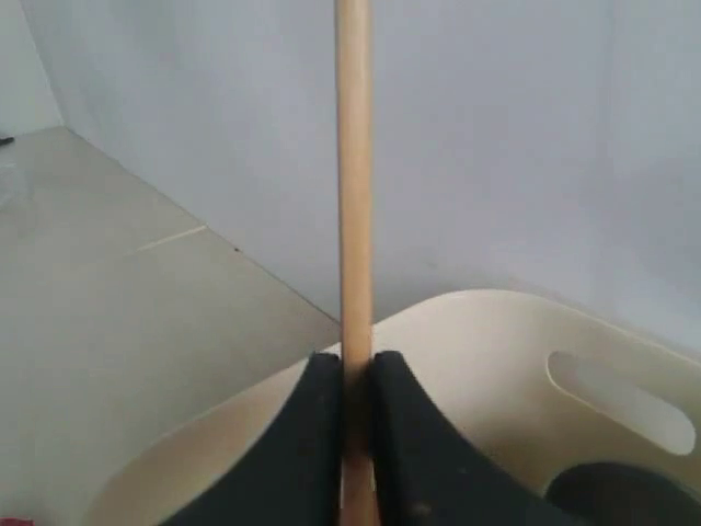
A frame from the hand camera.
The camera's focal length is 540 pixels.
From the wooden chopsticks @ [354, 164], how far is point [487, 402]? About 26.4 centimetres.
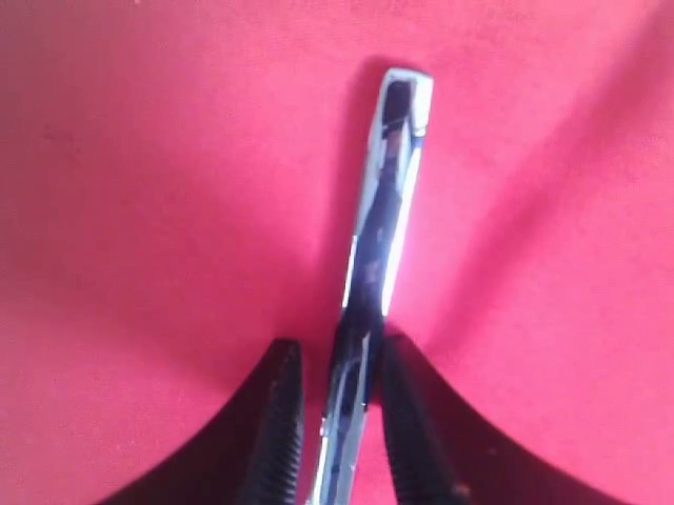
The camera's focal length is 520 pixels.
From point [504, 84], how far is the knife @ [384, 210]? About 3.2 centimetres.
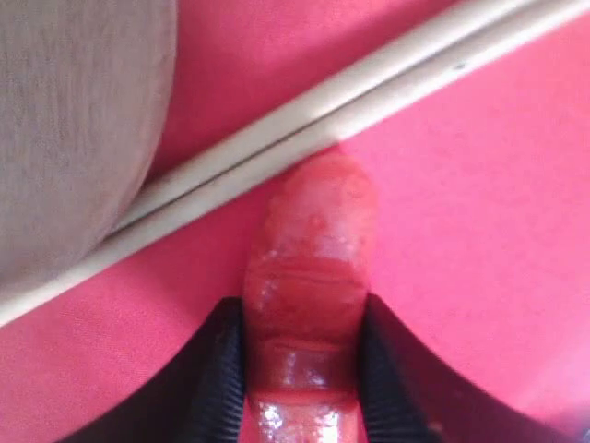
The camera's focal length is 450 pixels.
From the chopsticks @ [304, 121], how far is point [147, 20]? About 3.9 centimetres.
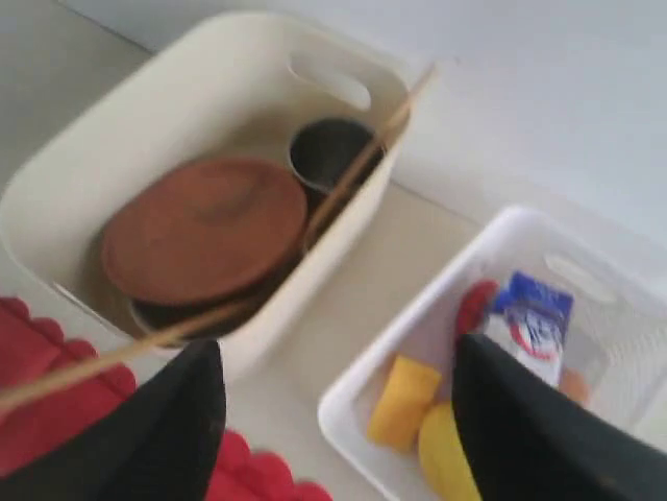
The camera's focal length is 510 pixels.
From point [183, 30], how far is point [647, 429]? About 51.4 centimetres.
